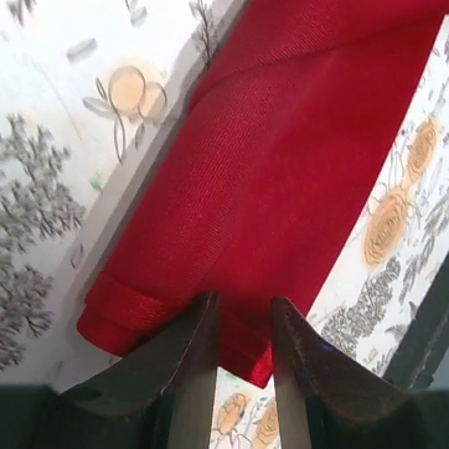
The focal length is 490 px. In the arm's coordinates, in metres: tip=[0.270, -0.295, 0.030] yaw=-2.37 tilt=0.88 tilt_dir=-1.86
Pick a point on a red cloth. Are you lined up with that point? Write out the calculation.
Red cloth: at (247, 213)
Going straight down, the gripper lands at: (235, 301)
Gap right in the image ≈ 0.007 m
Gap up in the image ≈ 0.026 m
Image right, in the arm's axes = (cos(yaw), sin(yaw)) = (cos(-2.37), sin(-2.37)) = (-0.717, -0.697)
Image up, in the arm's axes = (-sin(yaw), cos(yaw)) = (0.697, -0.717)
Move = gap right * image right + gap up * image up = 0.007 * (-0.717, -0.697) + 0.026 * (0.697, -0.717) = (0.013, -0.024) m
Target = tip + move = (0.270, -0.295) + (0.013, -0.024) = (0.283, -0.319) m
Distance to move = sqrt(0.013^2 + (-0.024)^2) = 0.027 m
Lined up (within 0.02 m)? 0.027 >= 0.02, so no
